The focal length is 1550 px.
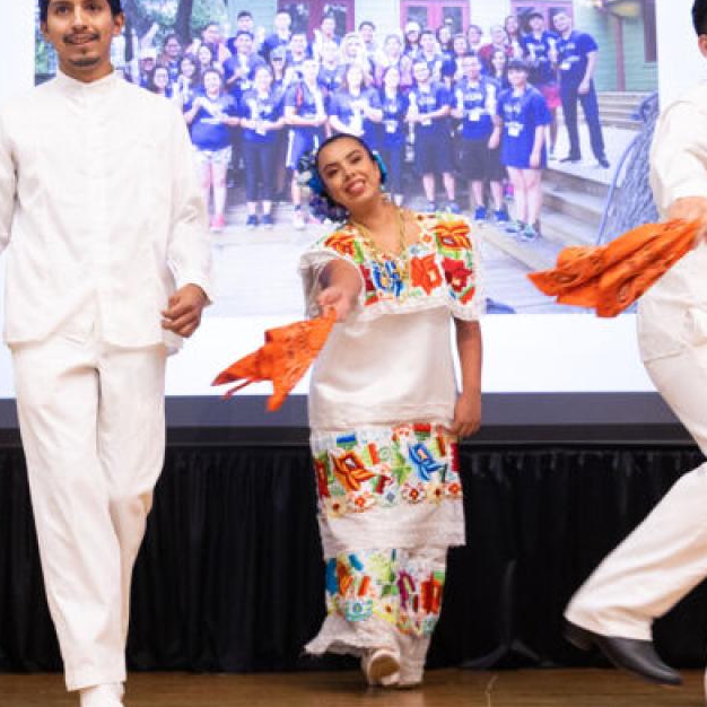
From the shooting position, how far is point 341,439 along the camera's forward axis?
13.6 ft

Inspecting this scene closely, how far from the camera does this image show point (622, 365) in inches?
184

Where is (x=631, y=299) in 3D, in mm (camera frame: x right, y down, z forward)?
(557, -107, 3096)

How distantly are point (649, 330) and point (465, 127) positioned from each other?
143 cm

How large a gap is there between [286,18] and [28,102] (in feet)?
4.48

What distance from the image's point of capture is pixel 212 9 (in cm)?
477

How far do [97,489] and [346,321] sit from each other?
1085 millimetres

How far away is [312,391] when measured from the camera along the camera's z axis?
4.25 metres

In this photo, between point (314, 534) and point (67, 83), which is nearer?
point (67, 83)

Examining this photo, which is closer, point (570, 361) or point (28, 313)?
point (28, 313)

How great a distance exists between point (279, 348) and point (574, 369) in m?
1.42

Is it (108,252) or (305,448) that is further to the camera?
(305,448)

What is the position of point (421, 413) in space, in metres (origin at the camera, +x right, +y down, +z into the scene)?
(0.18, 0.16, 4.18)

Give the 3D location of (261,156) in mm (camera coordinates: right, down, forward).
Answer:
(-282, -605, 4764)

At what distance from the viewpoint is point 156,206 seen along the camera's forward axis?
140 inches

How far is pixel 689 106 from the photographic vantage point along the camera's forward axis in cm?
346

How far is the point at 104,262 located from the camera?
345cm

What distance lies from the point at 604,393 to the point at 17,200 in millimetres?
1912

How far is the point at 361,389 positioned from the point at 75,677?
1267mm

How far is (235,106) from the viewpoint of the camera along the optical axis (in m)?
4.78

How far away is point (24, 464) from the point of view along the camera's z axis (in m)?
4.74
